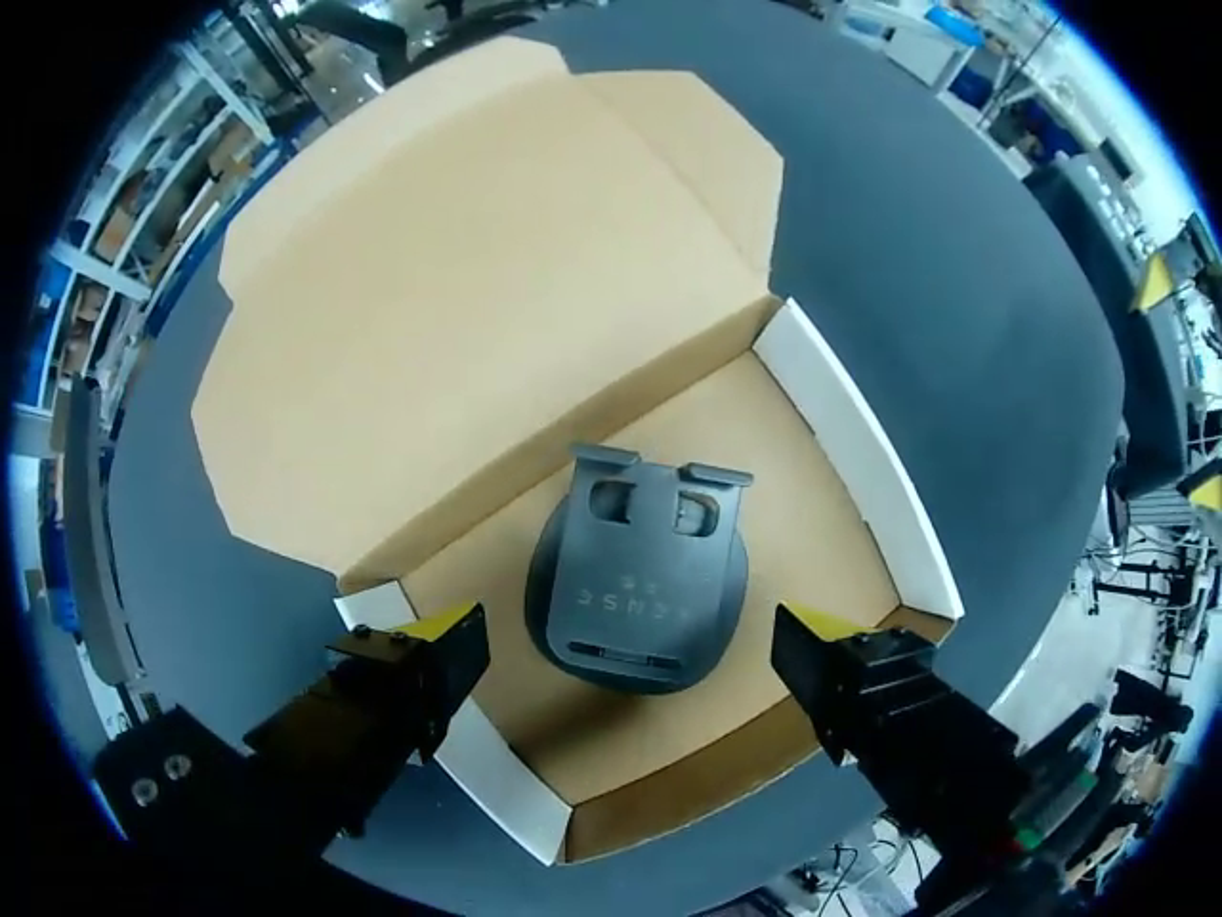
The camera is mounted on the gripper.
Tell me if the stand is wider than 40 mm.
yes
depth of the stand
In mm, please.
Maybe 140 mm.
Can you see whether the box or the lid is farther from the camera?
That's the box.
